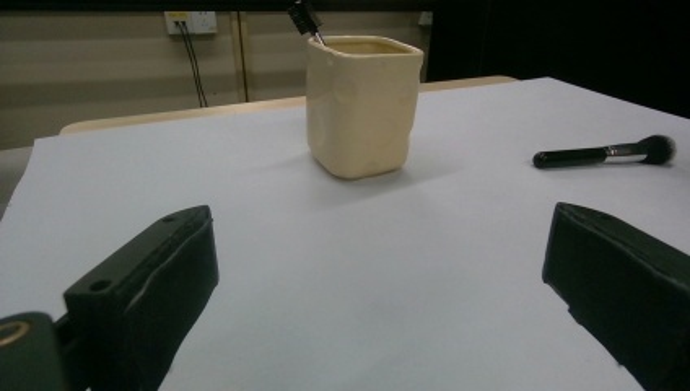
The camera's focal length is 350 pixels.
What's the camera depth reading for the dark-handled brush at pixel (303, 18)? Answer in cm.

That's 29.7 cm.

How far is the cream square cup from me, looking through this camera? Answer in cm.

27.7 cm from the camera.

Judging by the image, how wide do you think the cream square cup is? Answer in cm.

I'd estimate 9.6 cm.

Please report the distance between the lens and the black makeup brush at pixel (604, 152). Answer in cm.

It's 36.8 cm away.

